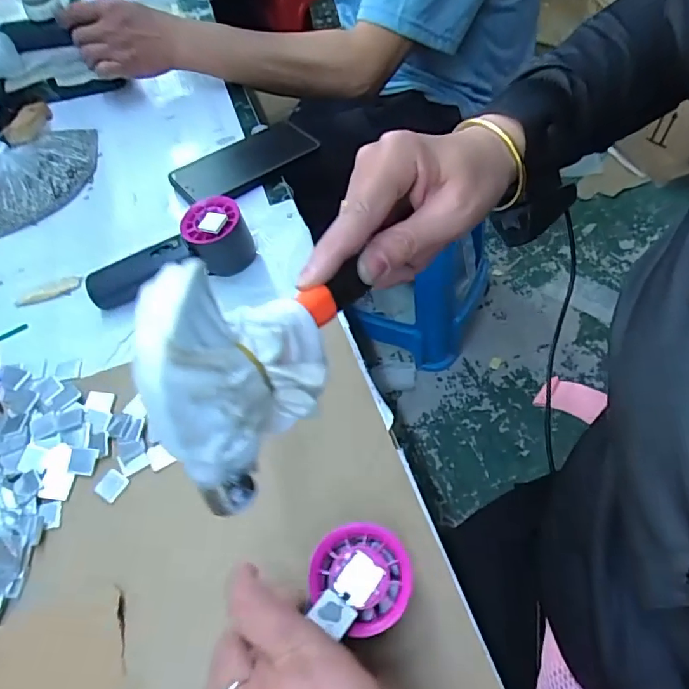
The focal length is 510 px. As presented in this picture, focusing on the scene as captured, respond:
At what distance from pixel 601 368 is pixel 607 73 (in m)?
0.993

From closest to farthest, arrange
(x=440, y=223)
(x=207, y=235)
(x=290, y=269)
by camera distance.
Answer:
(x=440, y=223) → (x=207, y=235) → (x=290, y=269)

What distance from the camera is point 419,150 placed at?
274mm

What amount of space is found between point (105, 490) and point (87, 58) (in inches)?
23.56

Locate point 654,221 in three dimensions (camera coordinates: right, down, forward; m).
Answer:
(0.863, -0.342, 1.414)

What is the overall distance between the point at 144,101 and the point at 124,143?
9.8 centimetres

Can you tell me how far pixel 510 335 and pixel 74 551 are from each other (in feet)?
3.681

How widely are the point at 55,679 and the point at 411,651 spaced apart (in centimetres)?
22.1

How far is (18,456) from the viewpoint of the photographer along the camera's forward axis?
39.4 cm

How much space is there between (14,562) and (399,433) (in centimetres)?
90.0

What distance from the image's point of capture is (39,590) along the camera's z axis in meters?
0.344

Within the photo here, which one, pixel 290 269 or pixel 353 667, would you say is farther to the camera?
pixel 290 269

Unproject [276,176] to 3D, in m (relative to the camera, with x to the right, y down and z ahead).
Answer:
(-0.077, -0.191, 0.575)

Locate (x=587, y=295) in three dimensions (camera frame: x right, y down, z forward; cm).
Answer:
(63.2, -12.6, 131.9)

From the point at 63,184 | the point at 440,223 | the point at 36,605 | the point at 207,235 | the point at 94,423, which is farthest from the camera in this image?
the point at 63,184

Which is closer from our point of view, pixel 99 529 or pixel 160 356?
pixel 160 356

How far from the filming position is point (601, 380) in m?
1.179

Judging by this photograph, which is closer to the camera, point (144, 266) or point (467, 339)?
point (144, 266)

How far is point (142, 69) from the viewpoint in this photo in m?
0.689

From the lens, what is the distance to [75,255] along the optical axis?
1.747 feet

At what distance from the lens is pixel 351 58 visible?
0.648 m

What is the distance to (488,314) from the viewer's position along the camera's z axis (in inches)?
51.87

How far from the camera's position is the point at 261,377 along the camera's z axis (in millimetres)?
217
